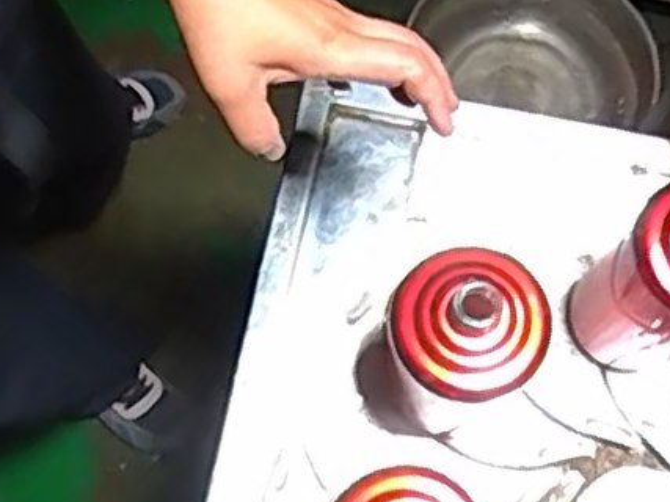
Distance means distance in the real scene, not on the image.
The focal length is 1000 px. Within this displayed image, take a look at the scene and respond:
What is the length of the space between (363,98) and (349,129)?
0.085 ft

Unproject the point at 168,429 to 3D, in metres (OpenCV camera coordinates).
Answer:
(-0.219, 0.235, 1.336)

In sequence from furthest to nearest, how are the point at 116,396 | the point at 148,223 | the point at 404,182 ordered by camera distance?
the point at 148,223 > the point at 116,396 > the point at 404,182

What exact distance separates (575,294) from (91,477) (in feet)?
2.756

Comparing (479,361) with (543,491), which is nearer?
(479,361)

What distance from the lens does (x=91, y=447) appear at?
1.338m

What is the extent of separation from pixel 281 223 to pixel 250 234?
783 millimetres

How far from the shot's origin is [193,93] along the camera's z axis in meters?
1.527

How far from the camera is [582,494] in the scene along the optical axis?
2.187ft

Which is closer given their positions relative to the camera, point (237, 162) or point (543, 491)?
point (543, 491)

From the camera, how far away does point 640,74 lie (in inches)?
54.61

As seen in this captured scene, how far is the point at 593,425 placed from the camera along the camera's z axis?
0.663 metres

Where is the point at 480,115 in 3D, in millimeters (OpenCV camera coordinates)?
(108, -100, 735)

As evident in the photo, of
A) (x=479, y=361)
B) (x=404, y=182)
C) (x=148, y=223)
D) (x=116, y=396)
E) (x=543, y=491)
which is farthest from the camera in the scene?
(x=148, y=223)

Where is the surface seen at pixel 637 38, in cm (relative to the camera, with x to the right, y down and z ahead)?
(41.7, -29.3, 136.3)

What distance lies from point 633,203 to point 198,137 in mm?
918

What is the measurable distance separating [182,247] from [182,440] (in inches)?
11.06

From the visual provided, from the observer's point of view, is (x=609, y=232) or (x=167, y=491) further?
(x=167, y=491)

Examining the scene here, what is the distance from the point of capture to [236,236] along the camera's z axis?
147.6cm

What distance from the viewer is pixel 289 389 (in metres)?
0.677

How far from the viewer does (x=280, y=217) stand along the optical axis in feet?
2.315

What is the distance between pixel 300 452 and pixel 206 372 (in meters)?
0.714

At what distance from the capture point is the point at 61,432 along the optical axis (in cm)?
134.5
